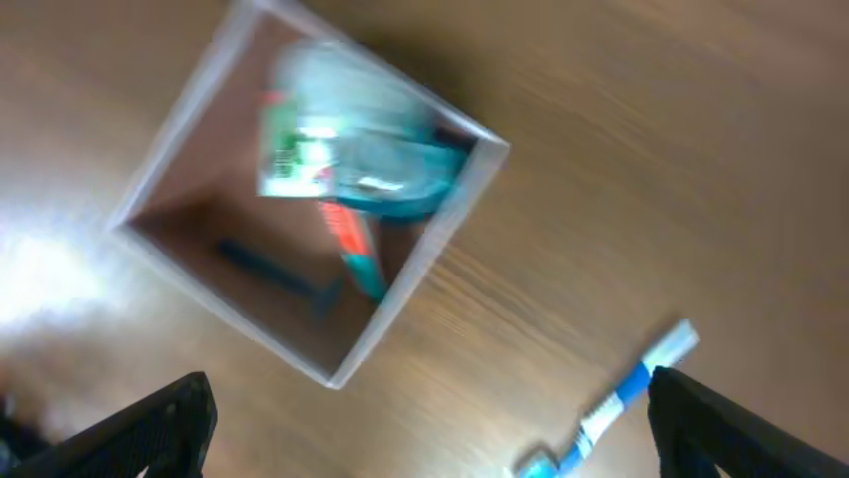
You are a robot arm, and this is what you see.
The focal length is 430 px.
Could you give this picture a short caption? A box of small items on a brown surface
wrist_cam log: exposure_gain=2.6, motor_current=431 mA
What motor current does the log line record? The log line records a motor current of 431 mA.
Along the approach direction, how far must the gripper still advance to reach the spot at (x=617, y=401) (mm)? 188 mm
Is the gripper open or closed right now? Open
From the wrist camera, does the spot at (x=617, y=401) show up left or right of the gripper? right
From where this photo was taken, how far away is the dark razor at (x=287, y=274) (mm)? 376 mm
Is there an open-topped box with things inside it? Yes, there is.
